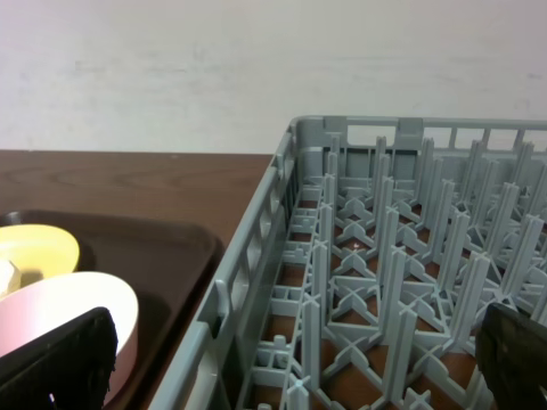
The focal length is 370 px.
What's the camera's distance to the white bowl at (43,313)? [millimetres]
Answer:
It's 298 mm away.
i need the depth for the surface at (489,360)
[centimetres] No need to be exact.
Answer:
About 9 cm from the camera.
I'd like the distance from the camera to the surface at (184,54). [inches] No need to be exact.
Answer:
Estimated at 22 in.
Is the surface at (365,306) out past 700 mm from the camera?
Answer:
no
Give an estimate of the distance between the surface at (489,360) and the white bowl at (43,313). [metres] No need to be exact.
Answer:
I'd say 0.32 m.
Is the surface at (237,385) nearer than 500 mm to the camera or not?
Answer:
yes
